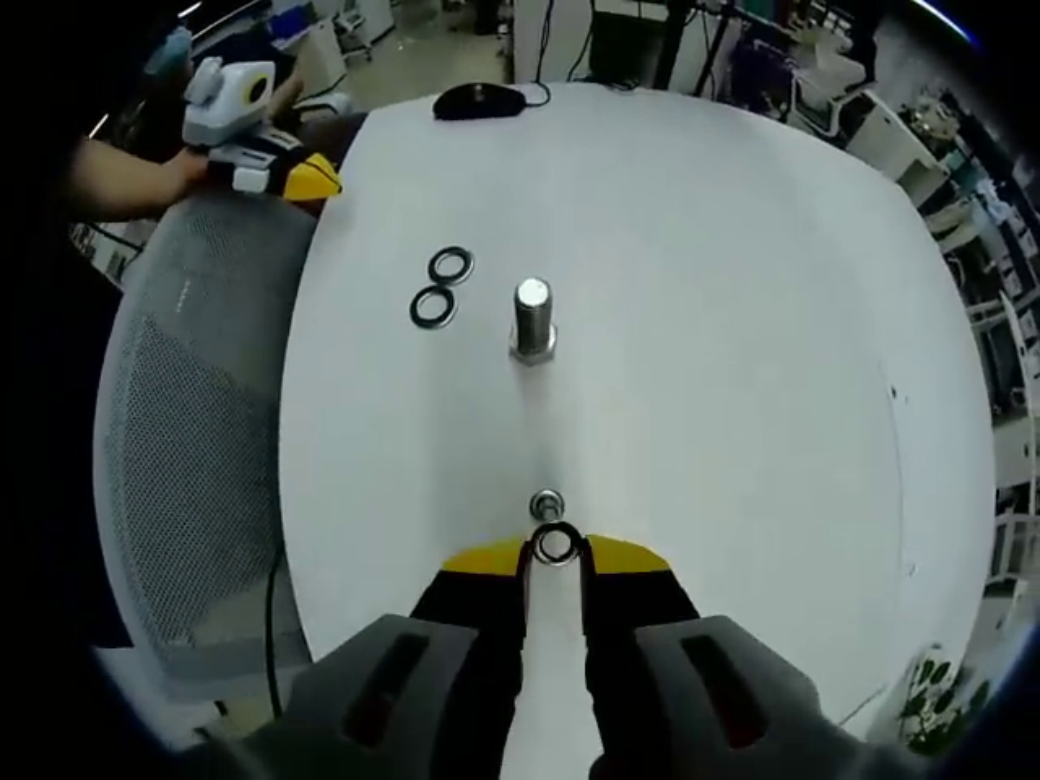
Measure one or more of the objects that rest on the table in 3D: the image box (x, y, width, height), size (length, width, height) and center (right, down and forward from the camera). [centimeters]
1. silver metal bolt: [510, 278, 46, 88]; [2.5, 2.4, 6.8]; [0.8, -3.5, 19.4] cm

